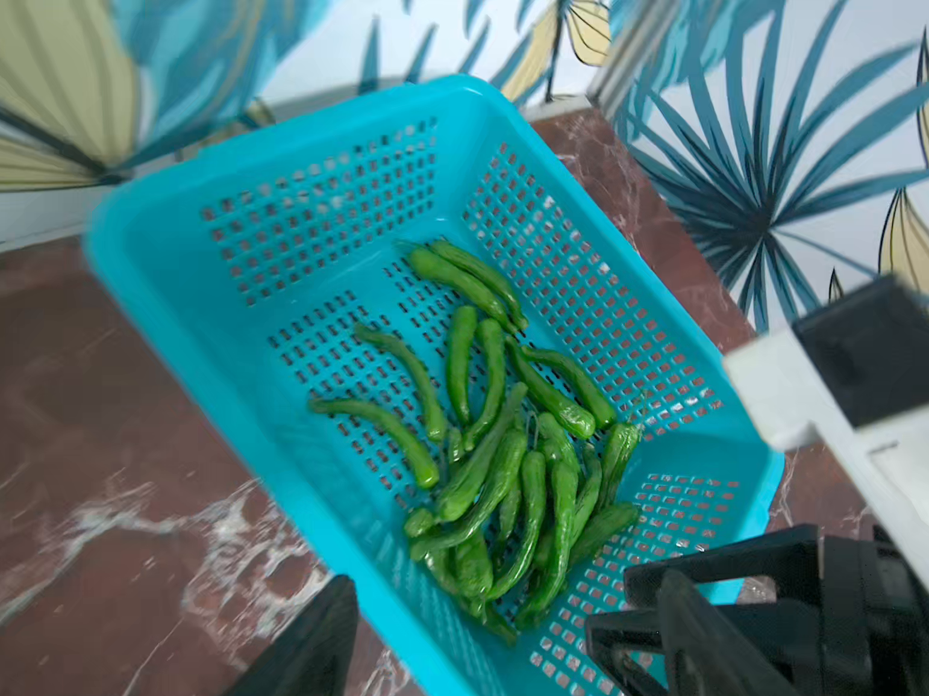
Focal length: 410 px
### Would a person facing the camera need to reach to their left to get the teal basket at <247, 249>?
no

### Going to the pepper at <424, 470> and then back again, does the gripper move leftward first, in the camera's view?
yes

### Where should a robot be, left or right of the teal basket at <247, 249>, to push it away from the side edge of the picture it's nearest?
left

